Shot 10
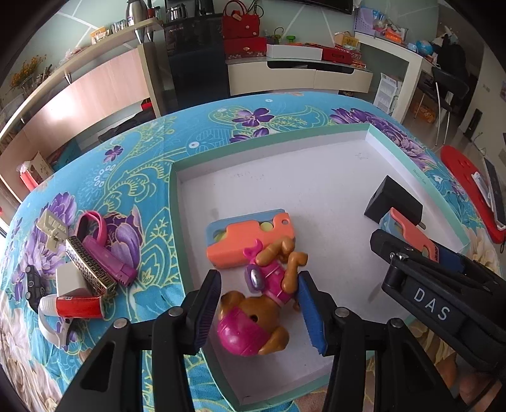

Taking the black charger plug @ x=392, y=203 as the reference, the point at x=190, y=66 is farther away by 25 inches.
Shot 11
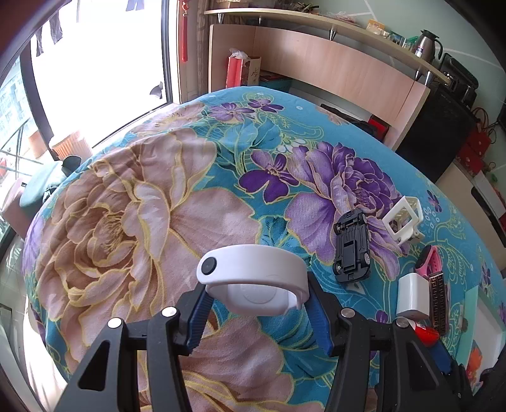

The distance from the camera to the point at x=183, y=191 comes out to 7 inches.
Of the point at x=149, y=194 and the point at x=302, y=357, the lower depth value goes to the point at x=302, y=357.
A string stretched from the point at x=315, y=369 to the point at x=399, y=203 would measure 7 inches.
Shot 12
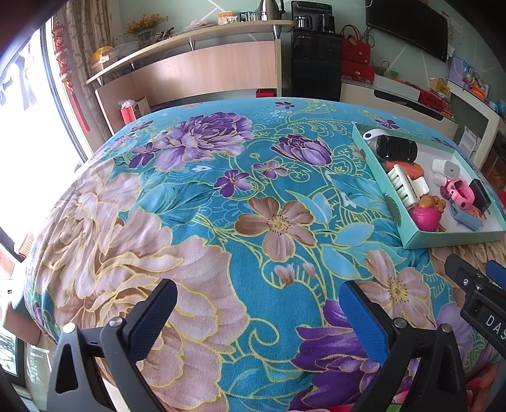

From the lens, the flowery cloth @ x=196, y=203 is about 8 inches away.
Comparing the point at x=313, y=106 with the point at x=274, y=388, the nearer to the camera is the point at x=274, y=388.
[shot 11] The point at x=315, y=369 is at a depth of 4 inches.
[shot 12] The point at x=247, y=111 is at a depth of 14 inches.
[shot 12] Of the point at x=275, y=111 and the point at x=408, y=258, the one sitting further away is the point at x=275, y=111.
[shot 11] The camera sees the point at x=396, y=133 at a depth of 28 inches.
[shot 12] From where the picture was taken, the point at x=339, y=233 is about 7 inches away.
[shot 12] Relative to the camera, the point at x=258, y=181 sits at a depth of 9 inches.
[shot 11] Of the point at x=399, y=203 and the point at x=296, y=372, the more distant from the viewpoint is the point at x=399, y=203.
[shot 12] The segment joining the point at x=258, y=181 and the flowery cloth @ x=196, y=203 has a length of 3 inches.
